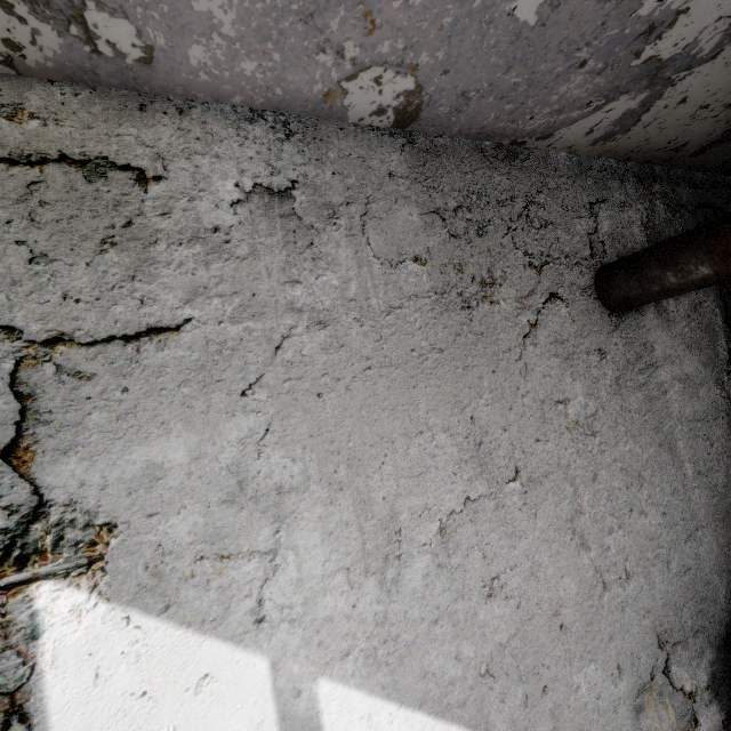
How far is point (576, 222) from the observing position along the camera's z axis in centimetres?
432

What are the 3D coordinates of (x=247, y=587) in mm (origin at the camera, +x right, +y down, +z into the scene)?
(-773, 1453, 2391)

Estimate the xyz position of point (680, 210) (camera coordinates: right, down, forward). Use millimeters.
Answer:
(4554, -2240, 5289)

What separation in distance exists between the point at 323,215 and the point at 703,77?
4.04 metres

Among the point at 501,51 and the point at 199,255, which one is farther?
the point at 501,51

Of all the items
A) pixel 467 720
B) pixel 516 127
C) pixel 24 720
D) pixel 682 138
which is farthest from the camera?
pixel 682 138

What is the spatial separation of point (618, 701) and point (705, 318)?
4.79 m

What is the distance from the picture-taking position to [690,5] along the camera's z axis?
2787mm

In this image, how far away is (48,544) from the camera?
2043mm

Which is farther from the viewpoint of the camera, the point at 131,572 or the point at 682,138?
the point at 682,138

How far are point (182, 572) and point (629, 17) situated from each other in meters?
5.08

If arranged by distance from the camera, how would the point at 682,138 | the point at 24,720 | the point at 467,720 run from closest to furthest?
the point at 24,720
the point at 467,720
the point at 682,138

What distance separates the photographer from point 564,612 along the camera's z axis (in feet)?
11.0

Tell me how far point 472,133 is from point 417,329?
224 centimetres

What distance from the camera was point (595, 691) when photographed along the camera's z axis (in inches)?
132

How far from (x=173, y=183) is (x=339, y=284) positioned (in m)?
1.38

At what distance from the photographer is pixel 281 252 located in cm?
284

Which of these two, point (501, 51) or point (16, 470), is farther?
point (501, 51)

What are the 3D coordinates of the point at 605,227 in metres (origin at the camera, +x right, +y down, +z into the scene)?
(2.98, -1.70, 4.53)

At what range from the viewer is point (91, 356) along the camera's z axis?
2260mm

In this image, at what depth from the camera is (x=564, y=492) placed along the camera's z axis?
11.8 ft

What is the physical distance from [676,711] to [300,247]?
582 centimetres

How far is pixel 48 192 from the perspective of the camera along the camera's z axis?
2.31 m
